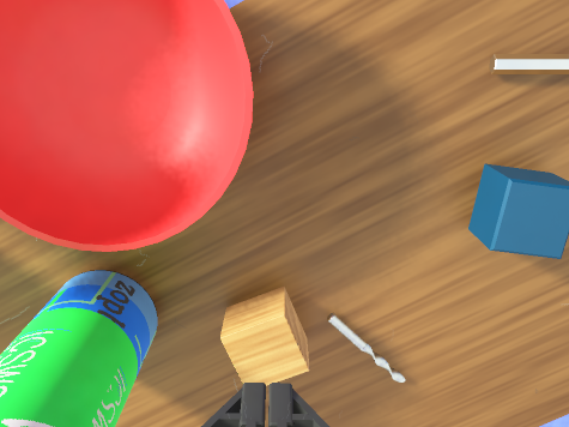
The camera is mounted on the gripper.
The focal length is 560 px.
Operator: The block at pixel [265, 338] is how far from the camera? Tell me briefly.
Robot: It's 26.0 cm away.
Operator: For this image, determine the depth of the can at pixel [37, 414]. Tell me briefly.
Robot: The can at pixel [37, 414] sits about 17.5 cm away.
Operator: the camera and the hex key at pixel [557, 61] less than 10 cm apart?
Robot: No
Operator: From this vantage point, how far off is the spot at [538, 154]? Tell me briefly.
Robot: 26.9 cm, roughly.
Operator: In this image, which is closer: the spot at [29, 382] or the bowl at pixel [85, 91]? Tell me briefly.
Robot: The spot at [29, 382], by the look of it.
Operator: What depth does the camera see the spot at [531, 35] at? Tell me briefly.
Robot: I'd estimate 25.3 cm.
